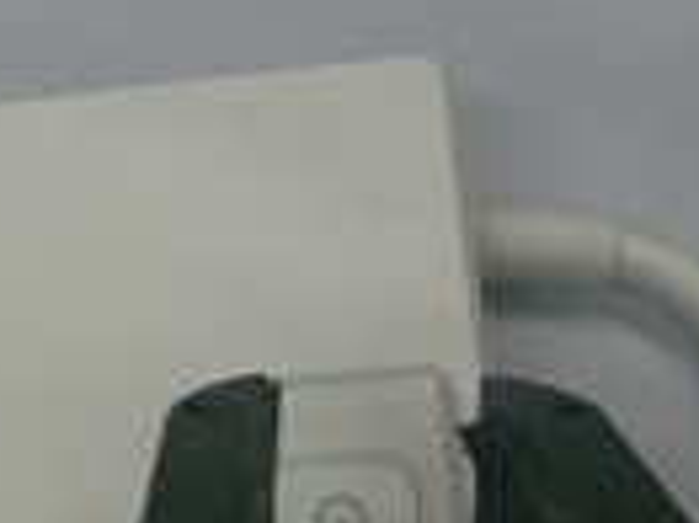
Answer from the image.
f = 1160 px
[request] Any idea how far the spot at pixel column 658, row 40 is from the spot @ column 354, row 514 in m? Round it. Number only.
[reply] 0.09
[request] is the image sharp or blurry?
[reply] It's blurry, with soft edges and little fine detail.
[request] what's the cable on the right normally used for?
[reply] carrying power or data
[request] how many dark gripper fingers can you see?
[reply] There are two dark gripper fingers.
